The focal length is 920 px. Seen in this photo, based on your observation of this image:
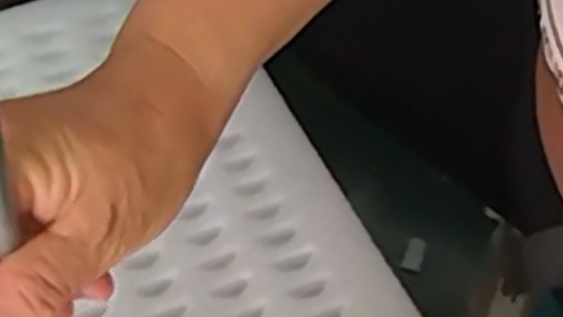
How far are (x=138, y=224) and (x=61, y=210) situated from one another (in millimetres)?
26

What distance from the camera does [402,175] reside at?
80.3 cm

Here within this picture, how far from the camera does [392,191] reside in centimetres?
80.1

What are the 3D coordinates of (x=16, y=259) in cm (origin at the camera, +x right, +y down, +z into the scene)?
(-8.2, 3.1, 28.2)

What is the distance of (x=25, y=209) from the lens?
0.951 ft

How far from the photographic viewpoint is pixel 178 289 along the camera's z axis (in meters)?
0.40

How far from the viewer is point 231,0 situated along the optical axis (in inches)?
12.94

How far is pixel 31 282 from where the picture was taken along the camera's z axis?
0.28 m

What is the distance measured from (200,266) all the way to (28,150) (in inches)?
5.34

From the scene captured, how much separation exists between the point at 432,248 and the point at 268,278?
0.42 metres

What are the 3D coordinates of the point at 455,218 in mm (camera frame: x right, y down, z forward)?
(153, 53, 812)

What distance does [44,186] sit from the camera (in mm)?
286

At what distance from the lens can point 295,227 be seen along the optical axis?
16.48 inches

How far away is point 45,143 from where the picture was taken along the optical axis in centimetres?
28.6

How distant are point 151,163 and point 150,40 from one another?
0.05m

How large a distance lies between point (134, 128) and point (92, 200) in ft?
0.09

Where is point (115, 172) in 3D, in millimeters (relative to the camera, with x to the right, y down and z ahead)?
(-53, 4, 292)

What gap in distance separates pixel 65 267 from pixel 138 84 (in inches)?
2.64

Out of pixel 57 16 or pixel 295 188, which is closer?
pixel 295 188

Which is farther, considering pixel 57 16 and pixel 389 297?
pixel 57 16
